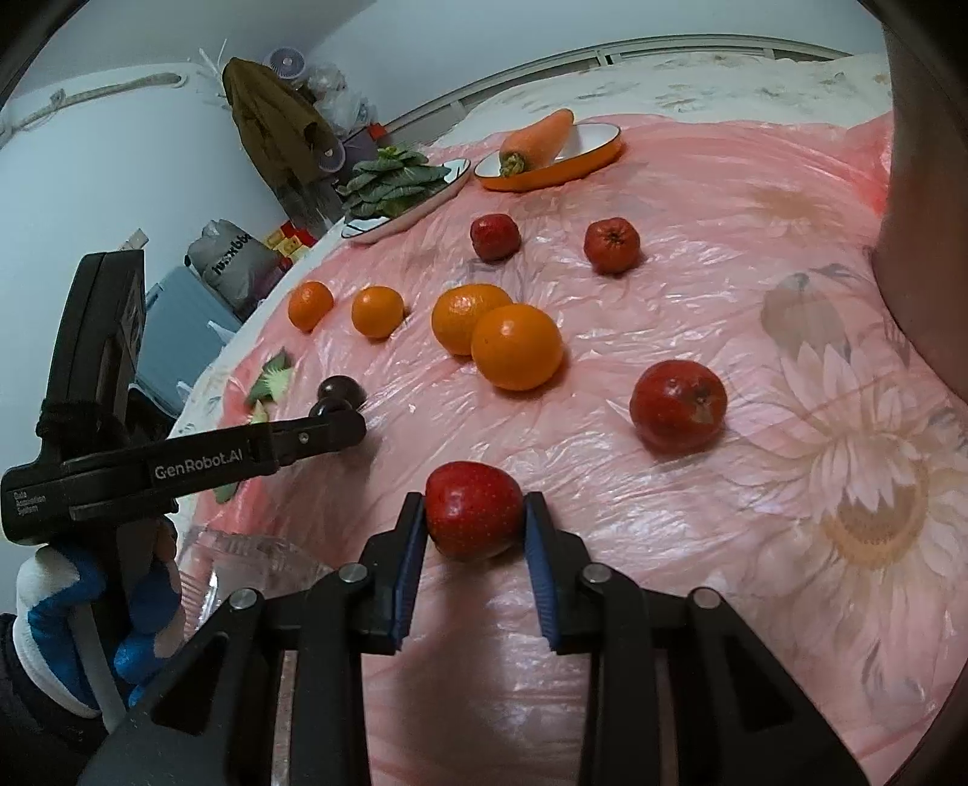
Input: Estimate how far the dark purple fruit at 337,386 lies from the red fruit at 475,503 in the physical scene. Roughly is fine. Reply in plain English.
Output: My estimate is 13 cm.
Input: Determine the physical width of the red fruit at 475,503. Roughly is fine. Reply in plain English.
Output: That'd be about 3 cm.
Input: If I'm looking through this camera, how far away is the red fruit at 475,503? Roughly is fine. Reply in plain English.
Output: About 10 cm from the camera.
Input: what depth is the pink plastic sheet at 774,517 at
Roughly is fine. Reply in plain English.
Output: Its depth is about 8 cm.
